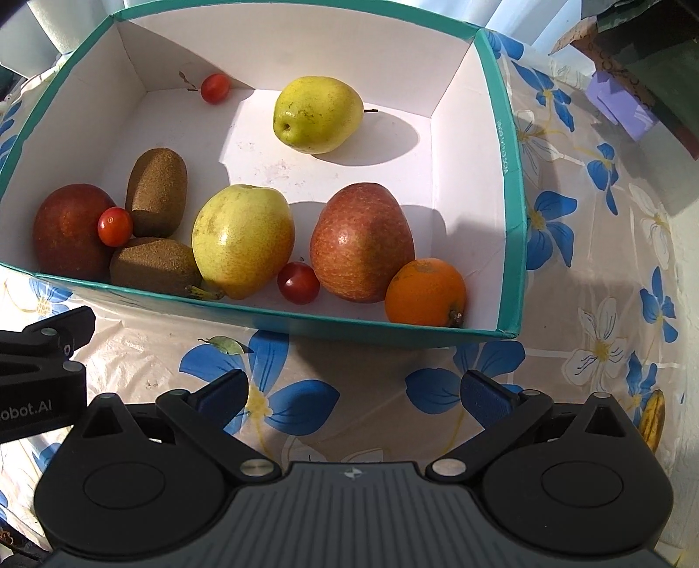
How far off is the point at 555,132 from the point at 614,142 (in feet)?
0.45

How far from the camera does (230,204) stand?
0.16 meters

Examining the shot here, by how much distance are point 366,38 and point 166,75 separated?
0.18 meters

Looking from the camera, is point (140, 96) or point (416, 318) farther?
point (140, 96)

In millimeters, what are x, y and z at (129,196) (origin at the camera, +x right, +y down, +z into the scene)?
(-148, -65, 172)

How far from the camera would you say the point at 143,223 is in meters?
0.17

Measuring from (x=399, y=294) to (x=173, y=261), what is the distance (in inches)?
5.14

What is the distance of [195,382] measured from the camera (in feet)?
0.63

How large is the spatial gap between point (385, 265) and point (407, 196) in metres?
0.10

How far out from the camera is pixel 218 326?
20.1 centimetres

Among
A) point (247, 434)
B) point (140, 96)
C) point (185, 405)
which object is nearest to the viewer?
point (185, 405)

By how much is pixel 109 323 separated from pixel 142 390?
0.06 m

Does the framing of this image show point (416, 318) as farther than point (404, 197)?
No

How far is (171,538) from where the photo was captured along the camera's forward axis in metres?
0.03

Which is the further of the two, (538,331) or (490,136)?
(538,331)

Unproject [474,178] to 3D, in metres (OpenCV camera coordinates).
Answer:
(0.071, -0.068, 0.174)

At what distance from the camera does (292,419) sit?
198mm

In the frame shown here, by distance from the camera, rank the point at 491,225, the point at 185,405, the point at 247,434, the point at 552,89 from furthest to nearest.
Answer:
the point at 552,89 > the point at 247,434 > the point at 491,225 > the point at 185,405

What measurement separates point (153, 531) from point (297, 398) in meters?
0.17

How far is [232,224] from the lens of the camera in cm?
15.6

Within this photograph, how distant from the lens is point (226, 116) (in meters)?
0.23

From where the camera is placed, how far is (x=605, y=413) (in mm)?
67

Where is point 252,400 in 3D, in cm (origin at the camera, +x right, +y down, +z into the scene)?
(-6.5, 6.8, 19.7)
